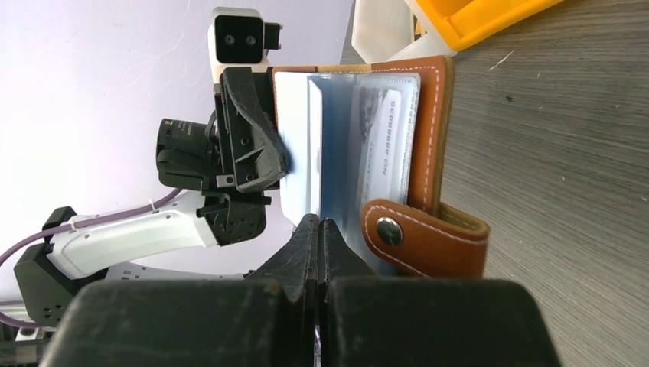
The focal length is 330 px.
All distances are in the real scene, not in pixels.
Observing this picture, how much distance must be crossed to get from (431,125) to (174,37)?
67.0cm

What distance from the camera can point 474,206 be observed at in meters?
0.282

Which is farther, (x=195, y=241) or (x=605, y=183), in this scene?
(x=195, y=241)

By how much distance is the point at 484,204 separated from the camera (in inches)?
10.73

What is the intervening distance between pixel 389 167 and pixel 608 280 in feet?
0.532

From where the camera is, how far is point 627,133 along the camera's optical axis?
18.1cm

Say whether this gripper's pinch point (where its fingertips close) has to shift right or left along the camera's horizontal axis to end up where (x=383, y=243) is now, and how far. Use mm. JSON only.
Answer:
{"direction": "right", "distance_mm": 22}

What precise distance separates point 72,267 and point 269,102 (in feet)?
1.043

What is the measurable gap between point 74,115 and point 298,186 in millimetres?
659

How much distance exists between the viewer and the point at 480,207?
0.276m

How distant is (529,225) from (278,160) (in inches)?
7.08

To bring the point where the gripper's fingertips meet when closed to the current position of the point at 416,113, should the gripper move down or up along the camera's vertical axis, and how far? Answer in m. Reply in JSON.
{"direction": "up", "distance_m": 0.038}

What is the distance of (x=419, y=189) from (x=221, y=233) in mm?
326

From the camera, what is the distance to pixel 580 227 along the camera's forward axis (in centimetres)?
19.9

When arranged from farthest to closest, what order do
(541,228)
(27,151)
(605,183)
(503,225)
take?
(27,151) > (503,225) > (541,228) > (605,183)

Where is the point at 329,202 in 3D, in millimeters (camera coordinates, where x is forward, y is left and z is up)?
(155, -1, -8)

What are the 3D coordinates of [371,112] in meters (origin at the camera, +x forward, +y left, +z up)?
(0.123, -0.017, 0.027)

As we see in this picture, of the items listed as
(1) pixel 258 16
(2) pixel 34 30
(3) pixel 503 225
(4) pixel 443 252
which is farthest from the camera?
(2) pixel 34 30

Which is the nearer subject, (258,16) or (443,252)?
(443,252)

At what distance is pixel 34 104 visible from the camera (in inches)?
23.94

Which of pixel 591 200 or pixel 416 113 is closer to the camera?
pixel 416 113

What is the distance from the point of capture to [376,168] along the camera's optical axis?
4.83 inches

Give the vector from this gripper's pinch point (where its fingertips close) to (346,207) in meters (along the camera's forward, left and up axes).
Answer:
(0.001, -0.012, 0.006)

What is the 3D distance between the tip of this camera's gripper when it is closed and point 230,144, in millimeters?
153

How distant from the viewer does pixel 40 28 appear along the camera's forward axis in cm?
56.9

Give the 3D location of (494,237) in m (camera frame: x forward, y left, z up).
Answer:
(0.258, -0.132, -0.041)

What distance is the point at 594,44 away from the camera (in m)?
0.202
